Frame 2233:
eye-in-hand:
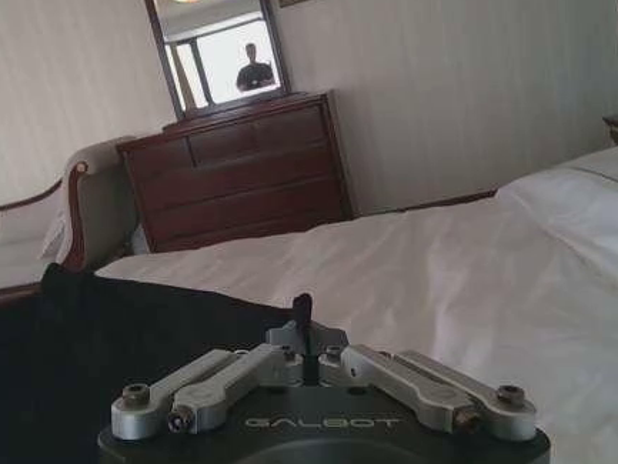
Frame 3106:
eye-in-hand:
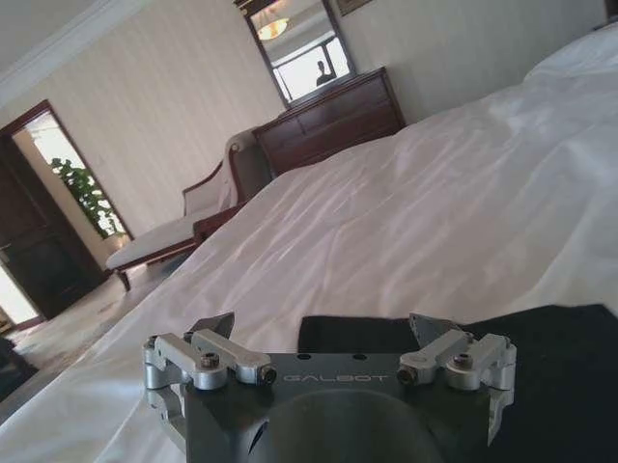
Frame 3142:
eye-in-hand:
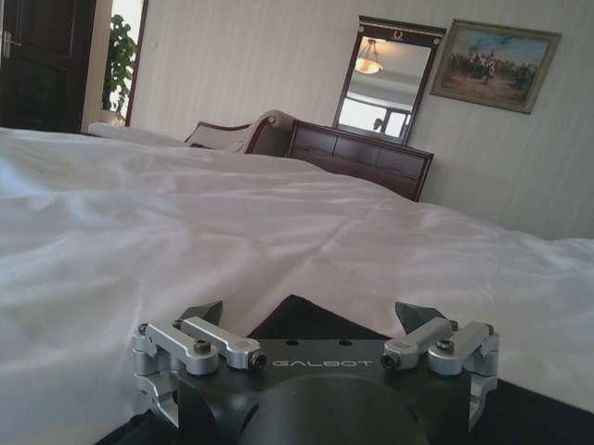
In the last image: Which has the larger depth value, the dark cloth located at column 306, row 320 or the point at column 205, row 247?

the point at column 205, row 247

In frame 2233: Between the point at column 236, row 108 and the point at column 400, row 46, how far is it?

98 centimetres

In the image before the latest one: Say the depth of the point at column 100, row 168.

412 centimetres

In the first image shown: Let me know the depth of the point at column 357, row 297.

94 centimetres

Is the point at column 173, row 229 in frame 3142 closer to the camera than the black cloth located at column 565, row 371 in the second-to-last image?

no

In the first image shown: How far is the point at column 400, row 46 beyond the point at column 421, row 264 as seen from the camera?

207 centimetres

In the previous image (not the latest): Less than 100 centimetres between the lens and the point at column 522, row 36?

no

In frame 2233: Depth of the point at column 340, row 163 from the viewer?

286 centimetres

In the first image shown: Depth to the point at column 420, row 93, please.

317 centimetres

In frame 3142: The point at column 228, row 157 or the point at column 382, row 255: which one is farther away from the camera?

the point at column 228, row 157

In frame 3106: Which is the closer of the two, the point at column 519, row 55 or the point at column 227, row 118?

the point at column 519, row 55

